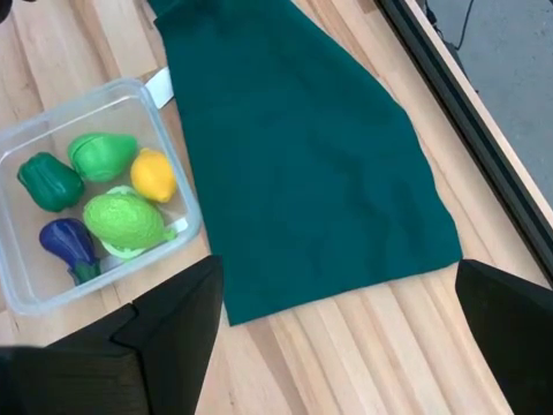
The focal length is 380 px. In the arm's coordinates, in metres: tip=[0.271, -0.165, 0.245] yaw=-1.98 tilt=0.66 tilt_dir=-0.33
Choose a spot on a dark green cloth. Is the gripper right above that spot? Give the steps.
Dark green cloth: pixel (305, 161)
Where the gripper would land: (330, 310)
Offset right in the picture ≈ -0.022 m
Offset up in the picture ≈ 0.143 m
Picture right, in the arm's axes = (cos(yaw), sin(yaw)) = (cos(-1.98), sin(-1.98)) = (-0.398, -0.917)
Picture up, in the arm's axes = (-sin(yaw), cos(yaw)) = (0.917, -0.398)
Move = offset right × picture right + offset up × picture up = -0.022 × (-0.398, -0.917) + 0.143 × (0.917, -0.398) = (0.140, -0.037) m
New position = tip + move = (0.271, -0.165) + (0.140, -0.037) = (0.411, -0.202) m
Length of the move = √(0.140² + (-0.037)²) = 0.145 m
Lined up (within 0.02 m)? 0.145 ≥ 0.02, so no
